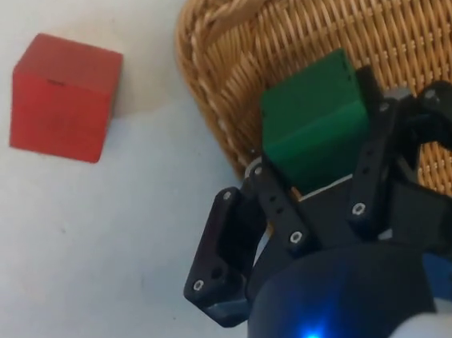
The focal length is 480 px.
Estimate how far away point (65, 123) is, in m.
0.27
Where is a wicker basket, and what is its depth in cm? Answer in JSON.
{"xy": [248, 31], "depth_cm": 27.7}
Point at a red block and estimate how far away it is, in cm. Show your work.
Position in the image: (65, 79)
Edges: (48, 153), (74, 41)
Apparent size = sqrt((74 - 48)^2 + (153 - 41)^2) = 115 px
True size: about 6.7 cm
Depth = focal length * true size / apparent size = 480 * 6.7 / 115 = 28.0 cm
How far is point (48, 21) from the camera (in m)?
0.28
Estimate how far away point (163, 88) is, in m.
0.31
